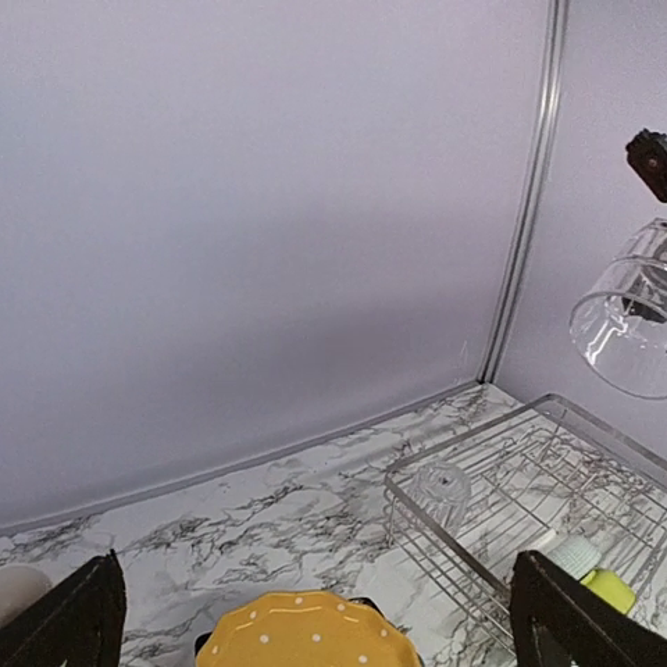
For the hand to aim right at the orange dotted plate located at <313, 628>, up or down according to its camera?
Down.
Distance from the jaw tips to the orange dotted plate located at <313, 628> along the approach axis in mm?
174 mm ahead.
